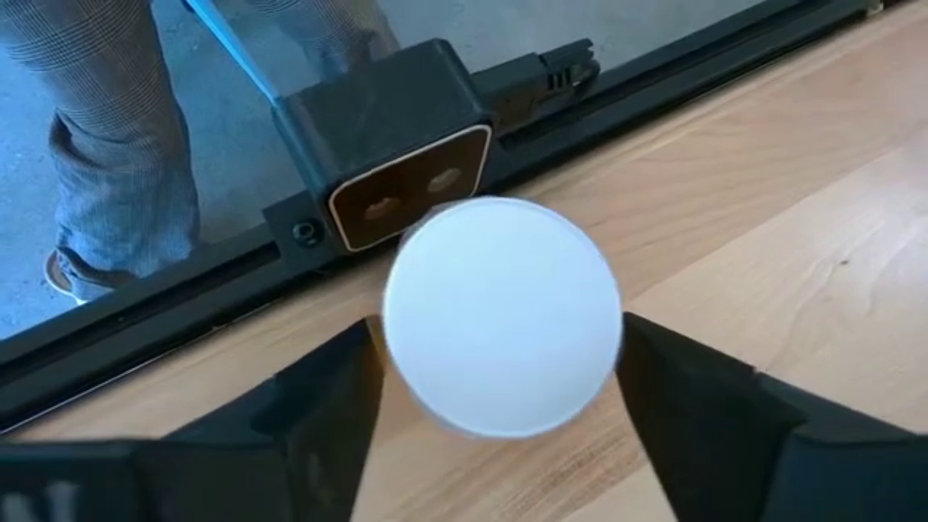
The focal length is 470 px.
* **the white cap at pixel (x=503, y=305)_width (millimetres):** 44
